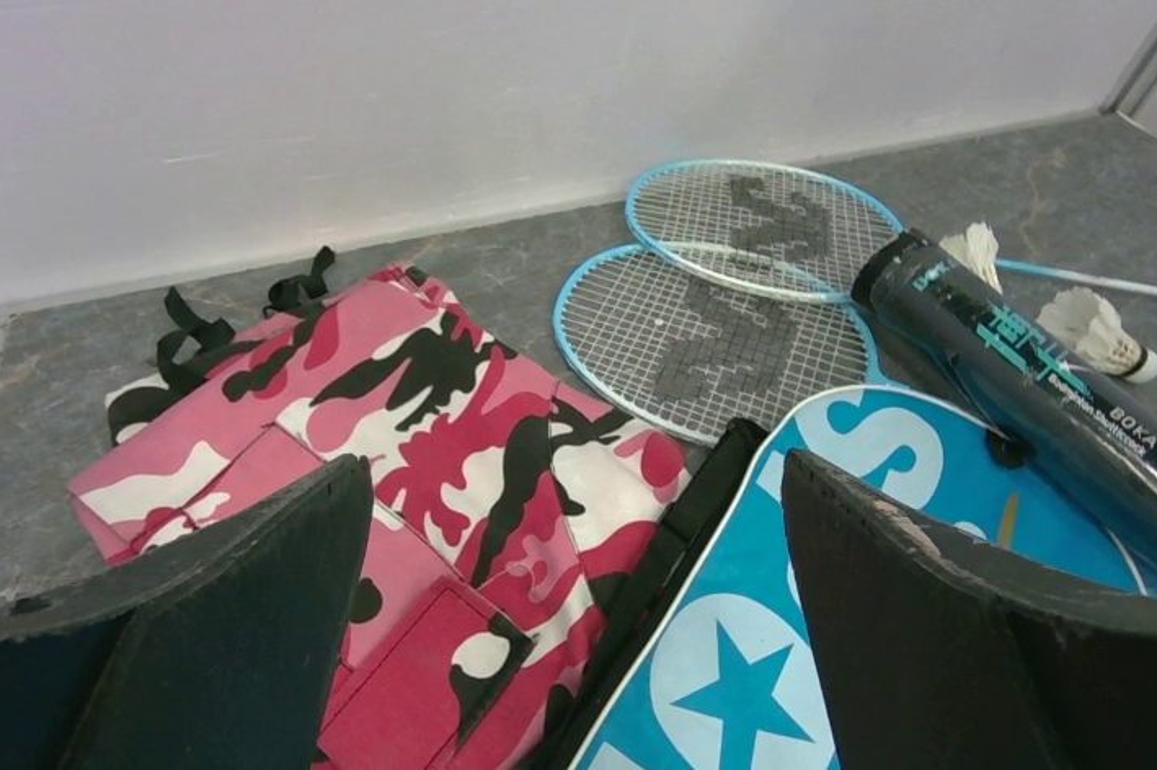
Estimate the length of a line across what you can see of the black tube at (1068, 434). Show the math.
Actual size: about 6.5 cm
Opposite edges: (1040, 467), (1113, 382)
Apparent size = sqrt((1113 - 1040)^2 + (467 - 382)^2) = 112 px
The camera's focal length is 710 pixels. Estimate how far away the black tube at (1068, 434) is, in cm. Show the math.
Depth = focal length * actual size / apparent size = 710 * 6.5 / 112 = 41.2 cm
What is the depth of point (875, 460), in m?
0.44
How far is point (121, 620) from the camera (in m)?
0.07
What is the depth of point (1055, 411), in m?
0.42
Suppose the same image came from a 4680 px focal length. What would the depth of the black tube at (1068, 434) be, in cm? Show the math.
Depth = focal length * actual size / apparent size = 4680 * 6.5 / 112 = 271.6 cm
